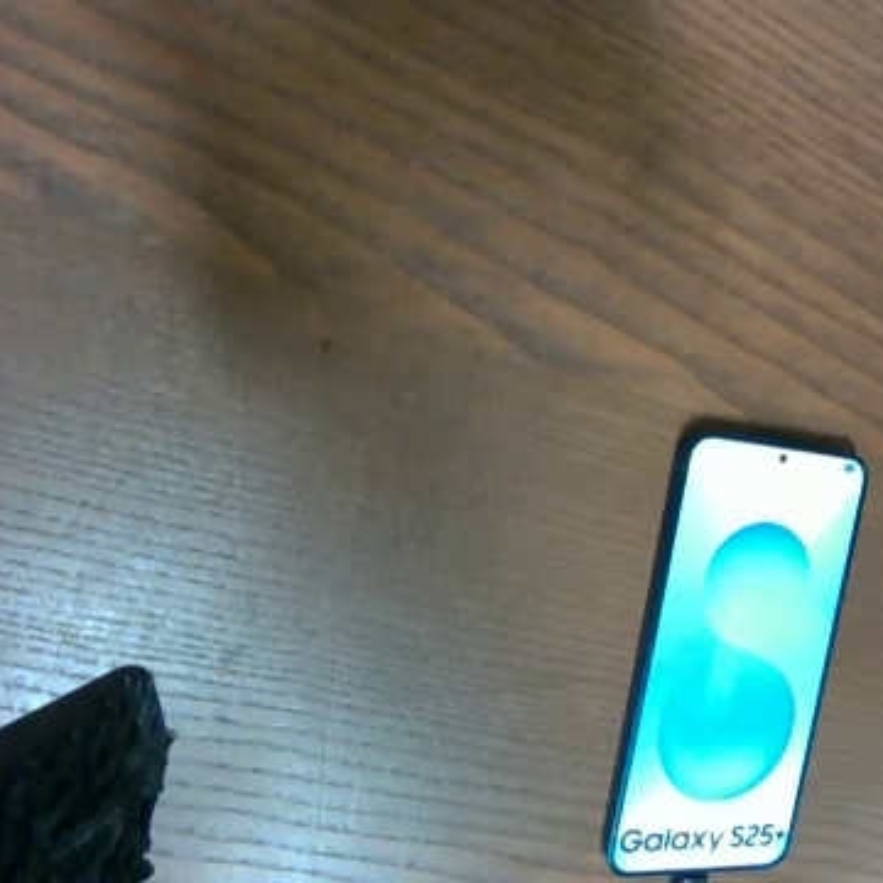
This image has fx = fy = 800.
Left of the end effector or right of it, where's the phone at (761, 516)? Answer in JSON.
=> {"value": "right"}
distance from camera to the phone (centimetres)? Answer in JSON.
=> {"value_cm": 27.2}
